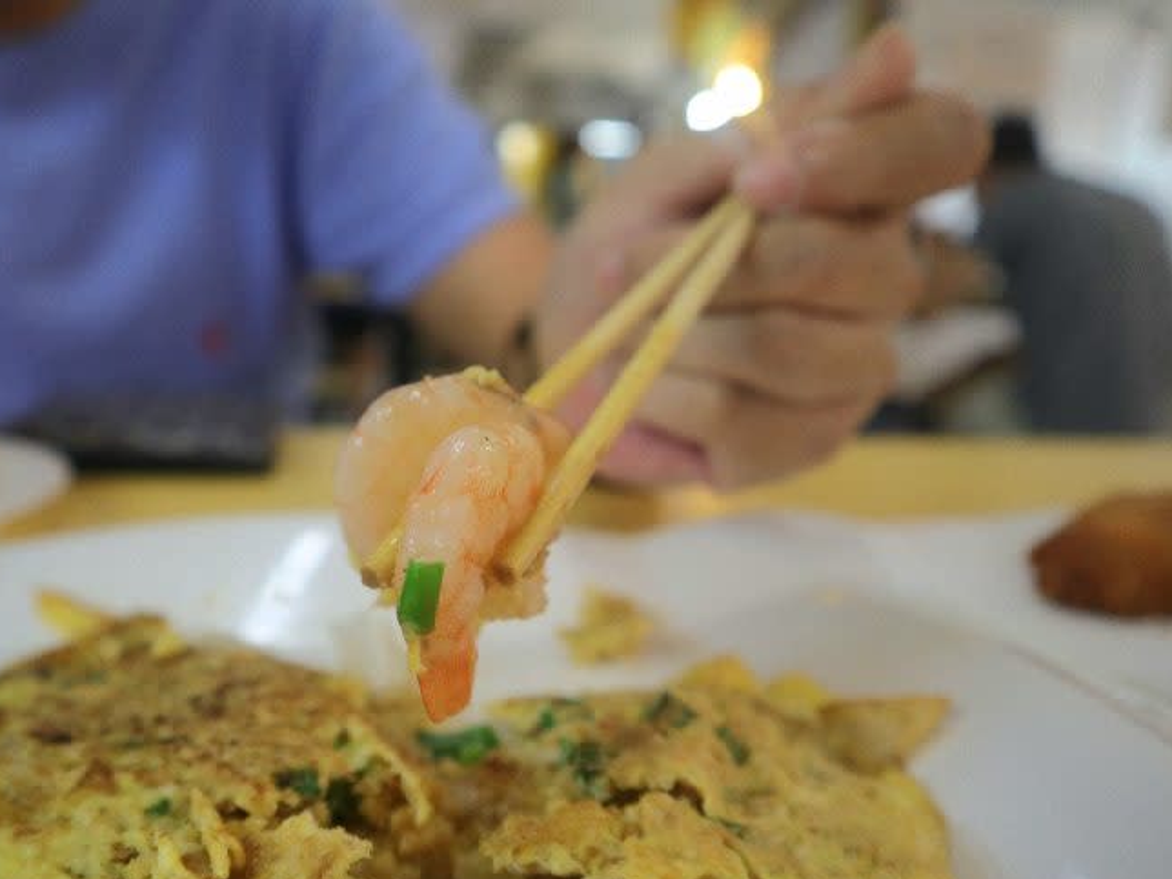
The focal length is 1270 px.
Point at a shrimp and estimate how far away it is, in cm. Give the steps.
Position in the image: (450, 508)
Edges: (446, 377), (450, 716)
Size in the image = √((450 − 446)² + (716 − 377)²) = 339 px
True size ≈ 5.6 cm
Depth = focal length × true size / size in the image = 1270 × 5.6 / 339 = 21.0 cm
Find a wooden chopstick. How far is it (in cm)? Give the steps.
Position in the image: (626, 388)
Edges: (390, 585), (747, 206)
Size in the image = √((747 − 390)² + (585 − 206)²) = 521 px
True size ≈ 10.6 cm
Depth = focal length × true size / size in the image = 1270 × 10.6 / 521 = 25.8 cm
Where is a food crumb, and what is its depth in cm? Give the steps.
Position in the image: (608, 628)
Edges: (563, 639), (652, 617)
Size in the image = √((652 − 563)² + (639 − 617)²) = 92 px
True size ≈ 2.3 cm
Depth = focal length × true size / size in the image = 1270 × 2.3 / 92 = 31.8 cm
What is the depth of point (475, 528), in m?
0.201
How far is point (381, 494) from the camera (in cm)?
22.0
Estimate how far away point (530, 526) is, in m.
0.212
